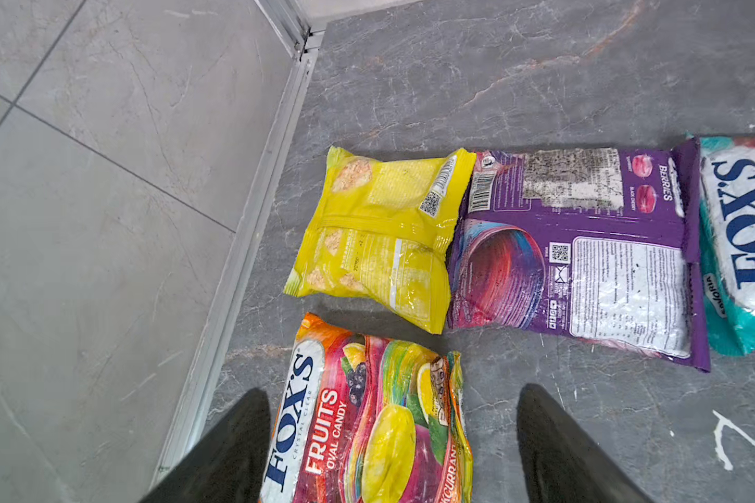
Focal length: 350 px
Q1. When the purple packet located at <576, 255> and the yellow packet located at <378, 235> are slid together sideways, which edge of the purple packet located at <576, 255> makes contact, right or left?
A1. Left.

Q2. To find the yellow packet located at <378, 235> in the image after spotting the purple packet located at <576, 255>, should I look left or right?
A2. Left.

